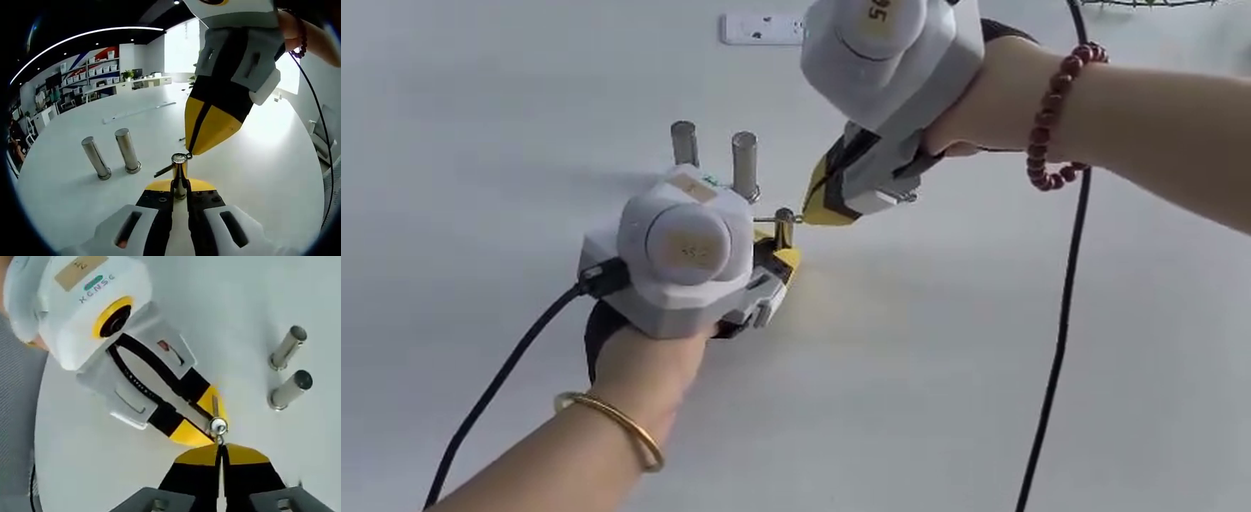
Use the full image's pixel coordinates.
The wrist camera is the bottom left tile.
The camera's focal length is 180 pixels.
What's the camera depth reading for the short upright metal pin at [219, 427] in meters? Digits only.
0.124
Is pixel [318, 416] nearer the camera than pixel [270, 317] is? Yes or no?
Yes.
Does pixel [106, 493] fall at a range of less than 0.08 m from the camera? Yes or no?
No.
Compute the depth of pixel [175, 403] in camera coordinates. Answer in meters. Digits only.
0.199
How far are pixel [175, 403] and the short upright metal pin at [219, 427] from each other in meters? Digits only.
0.081
